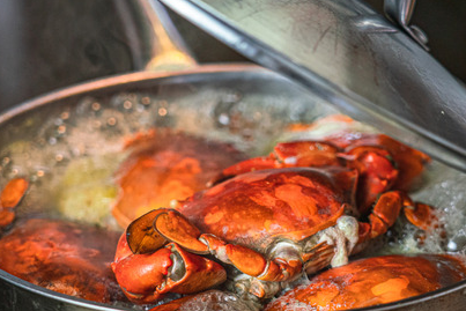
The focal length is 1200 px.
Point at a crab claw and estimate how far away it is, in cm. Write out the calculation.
Position in the image: (163, 272)
Opposite edges: (111, 267), (226, 274)
Apparent size = √((226 - 111)² + (274 - 267)²) = 115 px
True size ≈ 5.3 cm
Depth = focal length × true size / apparent size = 1200 × 5.3 / 115 = 55.3 cm
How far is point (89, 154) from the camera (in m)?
0.75
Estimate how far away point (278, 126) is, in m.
0.78
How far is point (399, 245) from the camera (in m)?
0.64
